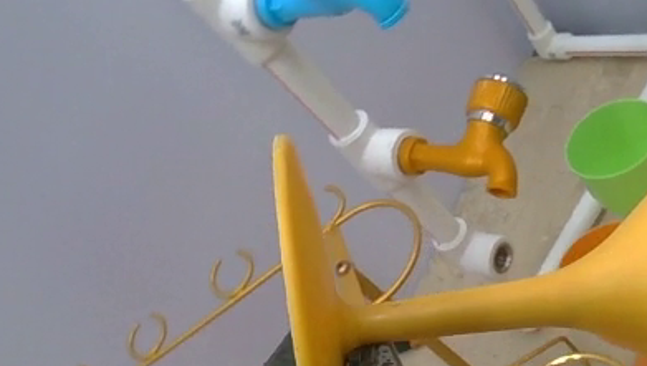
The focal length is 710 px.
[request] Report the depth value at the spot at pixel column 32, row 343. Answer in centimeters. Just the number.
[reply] 56.7
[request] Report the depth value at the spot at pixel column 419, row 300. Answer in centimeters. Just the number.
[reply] 13.4
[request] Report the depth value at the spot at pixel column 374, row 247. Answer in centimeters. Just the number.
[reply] 79.6
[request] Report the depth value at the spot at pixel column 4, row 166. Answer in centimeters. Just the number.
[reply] 55.4
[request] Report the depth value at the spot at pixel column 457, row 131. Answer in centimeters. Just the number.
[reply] 88.2
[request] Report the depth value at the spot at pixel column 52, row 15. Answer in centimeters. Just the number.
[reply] 57.4
